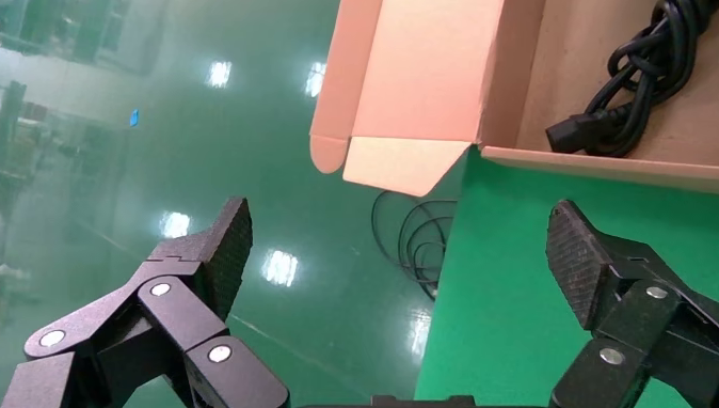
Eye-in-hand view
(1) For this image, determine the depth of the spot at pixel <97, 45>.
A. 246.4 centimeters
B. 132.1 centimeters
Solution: A
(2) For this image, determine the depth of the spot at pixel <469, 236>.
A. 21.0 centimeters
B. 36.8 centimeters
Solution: B
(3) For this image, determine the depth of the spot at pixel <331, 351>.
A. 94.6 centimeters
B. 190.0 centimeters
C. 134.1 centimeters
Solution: C
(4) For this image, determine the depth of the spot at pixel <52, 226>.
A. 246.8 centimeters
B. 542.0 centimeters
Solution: A
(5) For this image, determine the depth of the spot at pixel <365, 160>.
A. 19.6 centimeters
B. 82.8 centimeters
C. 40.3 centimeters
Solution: C
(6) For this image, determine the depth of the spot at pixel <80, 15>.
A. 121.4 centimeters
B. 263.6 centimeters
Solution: B
